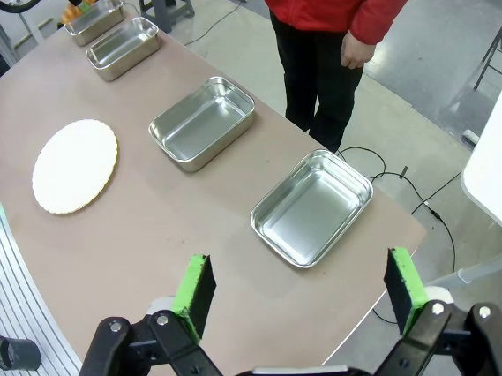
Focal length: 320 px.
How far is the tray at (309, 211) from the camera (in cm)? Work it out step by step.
Real size ≈ 18.5 cm
Opposite edges: (274, 248), (348, 166)
Size in pixels = sqrt((348 - 274)^2 + (248 - 166)^2) = 110 px
Distance from the camera = focal length * real size / size in pixels = 320 * 18.5 / 110 = 53.8 cm
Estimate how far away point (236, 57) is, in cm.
199.8
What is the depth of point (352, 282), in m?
0.48
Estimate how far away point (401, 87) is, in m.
1.90
